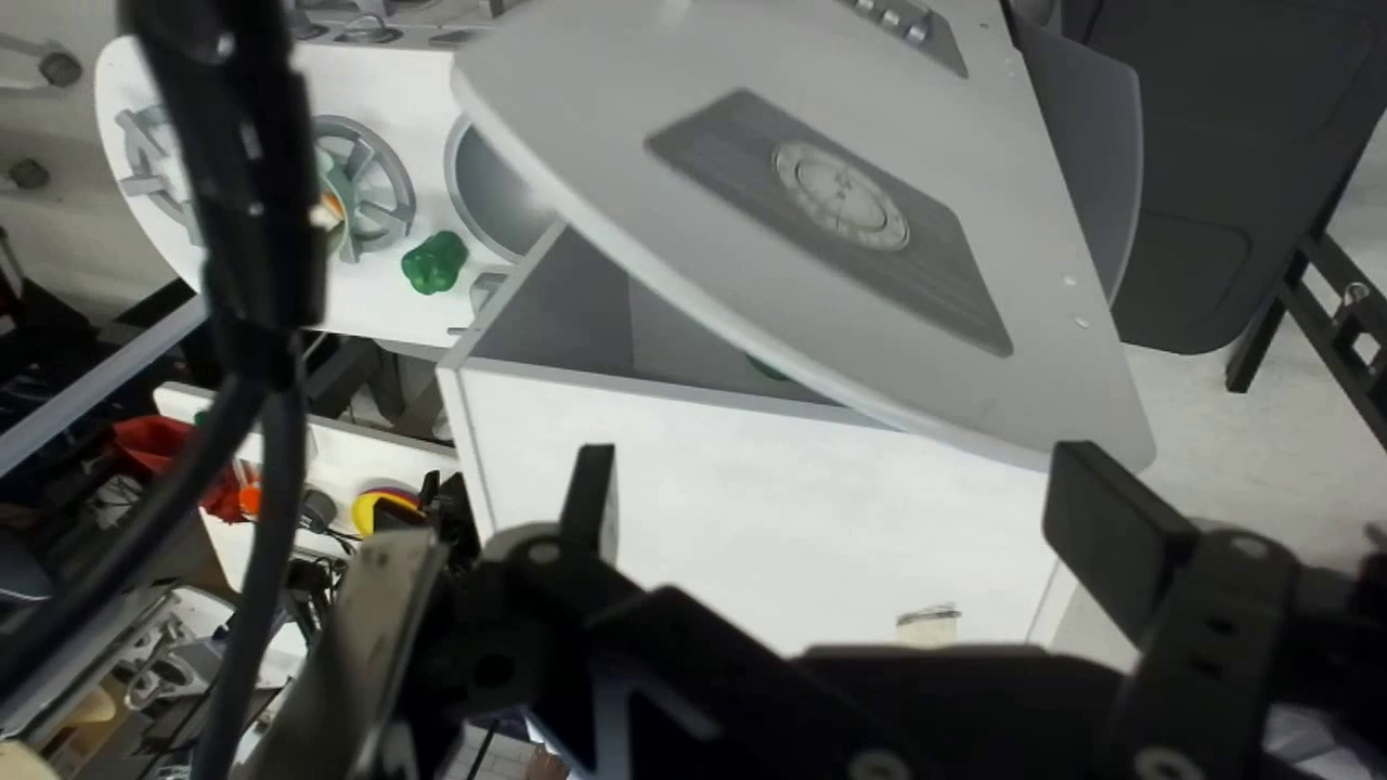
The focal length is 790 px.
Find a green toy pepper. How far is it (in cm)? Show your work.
Location: (430, 263)
Endpoints: (410, 282), (464, 245)
Size in the image = √((464 - 410)² + (282 - 245)²) = 65 px
Real size ≈ 5.9 cm
Distance = focal length × real size / size in the image = 790 × 5.9 / 65 = 71.7 cm
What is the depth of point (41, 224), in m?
2.057
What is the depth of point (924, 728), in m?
0.083
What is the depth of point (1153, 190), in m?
1.146
